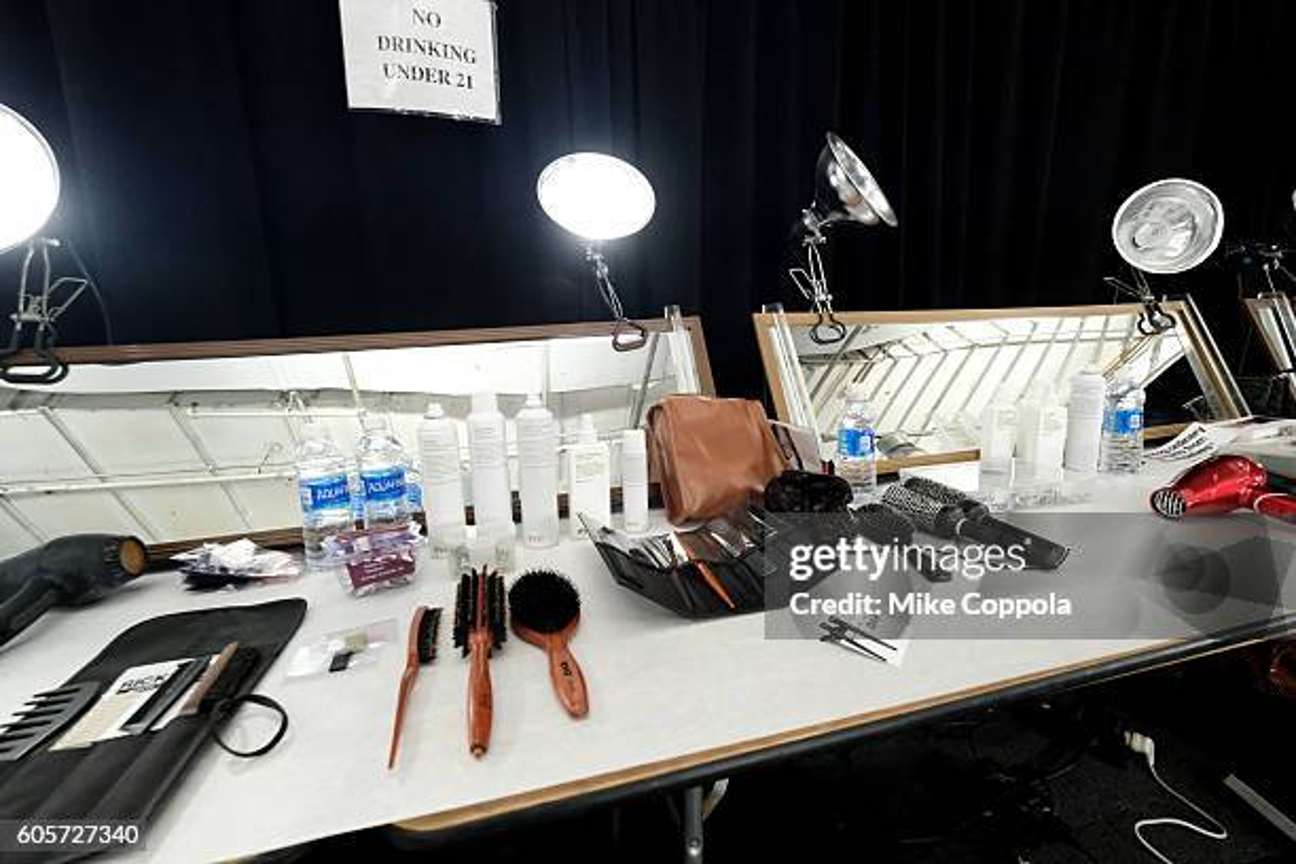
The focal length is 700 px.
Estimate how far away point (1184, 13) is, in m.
1.749
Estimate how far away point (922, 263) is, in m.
1.616
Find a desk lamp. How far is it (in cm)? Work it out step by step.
Position in the image: (826, 212)
Edge pixels: (812, 337), (850, 149)
Size in pixels = sqrt((850 - 812)^2 + (337 - 149)^2) = 192 px
Actual size: about 33.7 cm
Depth = focal length * actual size / size in pixels = 700 * 33.7 / 192 = 122.9 cm
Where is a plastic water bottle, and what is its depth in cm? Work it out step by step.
Position in the image: (322, 490)
Edge pixels: (318, 424), (322, 555)
Size in pixels = sqrt((322 - 318)^2 + (555 - 424)^2) = 131 px
Actual size: about 17.8 cm
Depth = focal length * actual size / size in pixels = 700 * 17.8 / 131 = 95.1 cm
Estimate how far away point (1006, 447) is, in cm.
125.2
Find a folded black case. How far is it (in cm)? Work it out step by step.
Position in the image: (727, 566)
Edge pixels: (617, 583), (843, 534)
Size in pixels = sqrt((843 - 617)^2 + (583 - 534)^2) = 231 px
Actual size: about 28.4 cm
Depth = focal length * actual size / size in pixels = 700 * 28.4 / 231 = 86.1 cm
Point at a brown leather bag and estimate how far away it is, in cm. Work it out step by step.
Position in the image: (710, 454)
Edge pixels: (649, 460), (780, 450)
Size in pixels = sqrt((780 - 649)^2 + (460 - 450)^2) = 131 px
Actual size: about 20.4 cm
Depth = focal length * actual size / size in pixels = 700 * 20.4 / 131 = 109.0 cm
